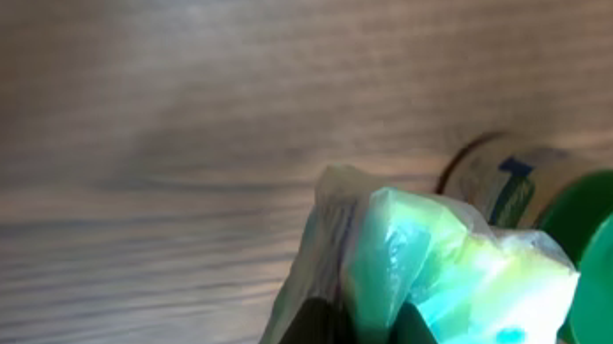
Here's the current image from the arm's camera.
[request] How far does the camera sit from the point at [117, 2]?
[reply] Depth: 7.6 inches.
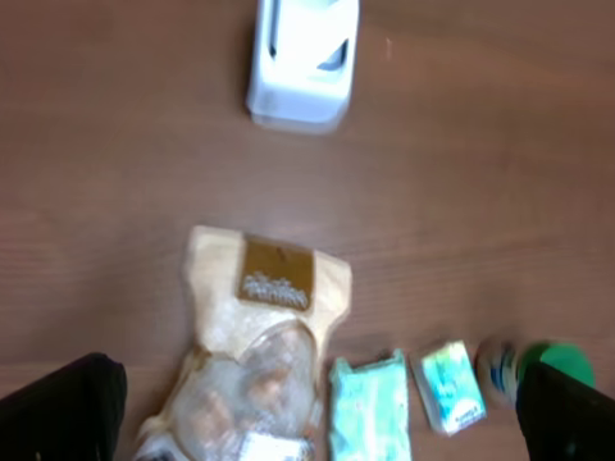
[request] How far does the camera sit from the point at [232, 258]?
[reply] Depth: 14.6 inches.
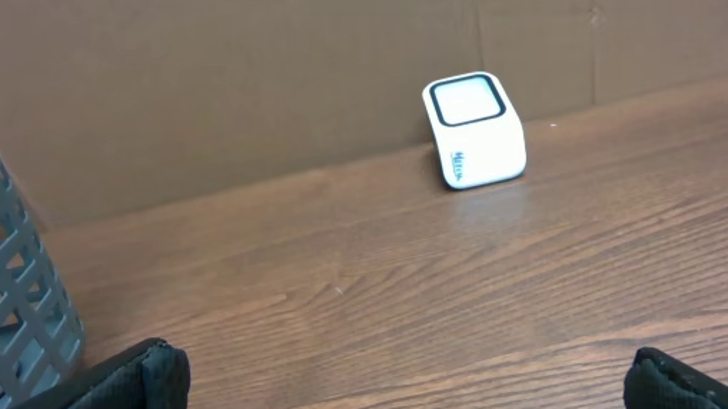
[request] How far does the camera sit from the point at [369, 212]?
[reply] Depth: 19.7 inches.
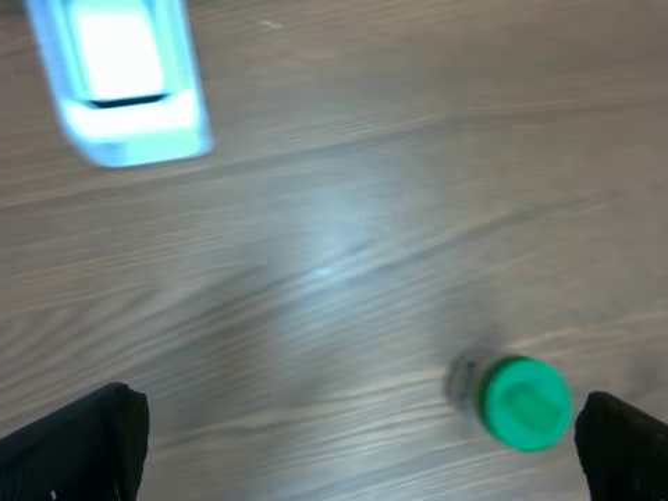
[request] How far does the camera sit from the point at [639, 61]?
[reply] Depth: 18.1 inches.
